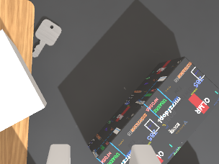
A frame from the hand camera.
Range to the key @ (46, 35) in centimetres? Number only.
28.9
What is the Euclidean distance between the spot at (106, 98) and the key @ (46, 35) in centimetres? Number only.
10.1
What's nearer the camera in this picture, the spot at (121, 36) or the spot at (24, 91)?
spot at (24, 91)
Work out how far the spot at (92, 32) is from the camera's viewpoint. (in centimetres) Number only.
30.4
